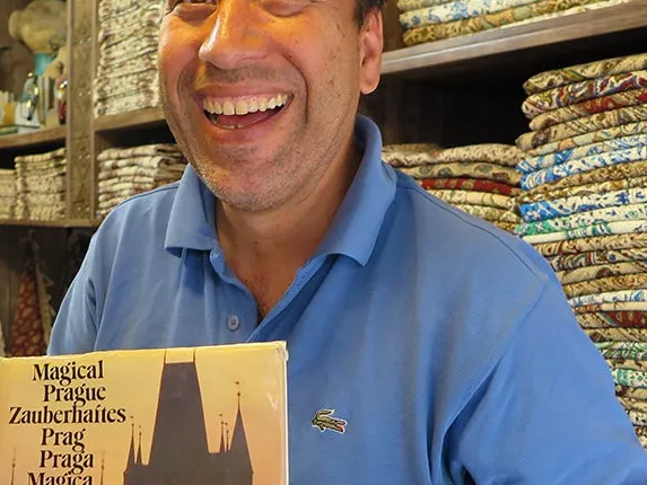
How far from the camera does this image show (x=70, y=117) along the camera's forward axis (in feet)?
7.84

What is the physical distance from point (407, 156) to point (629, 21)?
1.44 feet

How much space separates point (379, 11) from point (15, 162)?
1.96 m

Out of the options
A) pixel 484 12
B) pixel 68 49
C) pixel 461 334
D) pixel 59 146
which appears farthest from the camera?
pixel 59 146

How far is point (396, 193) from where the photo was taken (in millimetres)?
1072

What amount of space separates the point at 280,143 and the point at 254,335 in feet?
0.72

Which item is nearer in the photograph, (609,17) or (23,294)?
(609,17)

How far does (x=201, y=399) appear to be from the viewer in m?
0.72

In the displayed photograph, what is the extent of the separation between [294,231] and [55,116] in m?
1.73

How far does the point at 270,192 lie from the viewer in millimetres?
1027

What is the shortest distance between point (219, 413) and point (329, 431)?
0.74 feet

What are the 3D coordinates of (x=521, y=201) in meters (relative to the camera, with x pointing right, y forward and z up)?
(0.29, 1.38, 0.06)

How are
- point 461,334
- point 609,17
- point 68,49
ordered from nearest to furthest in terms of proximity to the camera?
point 461,334
point 609,17
point 68,49

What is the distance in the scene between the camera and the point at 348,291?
1.00m

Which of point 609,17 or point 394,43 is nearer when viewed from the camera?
point 609,17

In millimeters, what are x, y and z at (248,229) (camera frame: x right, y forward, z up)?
(-93, 1106, 16)

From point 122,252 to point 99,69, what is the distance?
1256mm

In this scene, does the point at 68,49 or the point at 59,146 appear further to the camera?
the point at 59,146

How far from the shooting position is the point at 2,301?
10.0 ft

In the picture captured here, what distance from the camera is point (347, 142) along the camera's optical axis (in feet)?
3.65

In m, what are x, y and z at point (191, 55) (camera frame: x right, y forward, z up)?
(-0.16, 1.06, 0.22)

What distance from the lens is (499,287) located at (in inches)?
36.4

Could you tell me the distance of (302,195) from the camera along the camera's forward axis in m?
1.08
